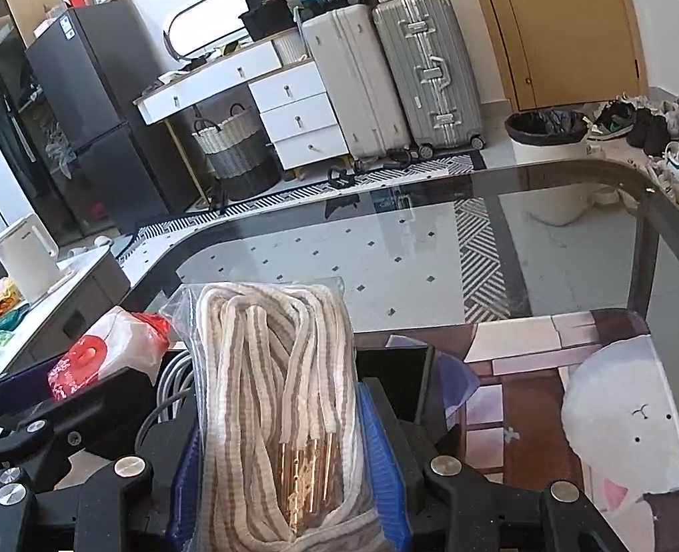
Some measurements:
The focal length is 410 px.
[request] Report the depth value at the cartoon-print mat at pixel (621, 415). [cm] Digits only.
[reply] 18.5
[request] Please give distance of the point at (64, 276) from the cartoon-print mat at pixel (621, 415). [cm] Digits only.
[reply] 126.4
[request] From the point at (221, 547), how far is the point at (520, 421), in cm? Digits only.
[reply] 18.4
